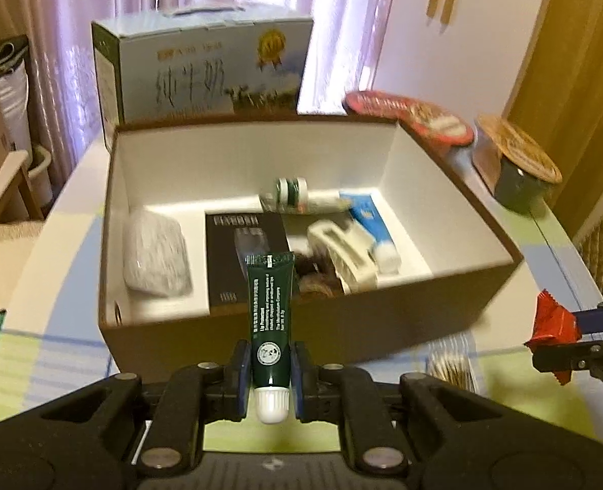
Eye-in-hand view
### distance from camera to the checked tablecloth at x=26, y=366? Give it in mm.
263 mm

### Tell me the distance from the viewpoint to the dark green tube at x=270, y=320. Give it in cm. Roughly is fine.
14 cm

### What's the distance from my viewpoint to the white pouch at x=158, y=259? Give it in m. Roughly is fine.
0.33 m

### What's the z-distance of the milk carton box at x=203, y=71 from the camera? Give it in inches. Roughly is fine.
16 in

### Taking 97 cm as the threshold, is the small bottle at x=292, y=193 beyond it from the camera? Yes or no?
no

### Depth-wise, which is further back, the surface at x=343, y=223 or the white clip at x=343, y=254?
the surface at x=343, y=223

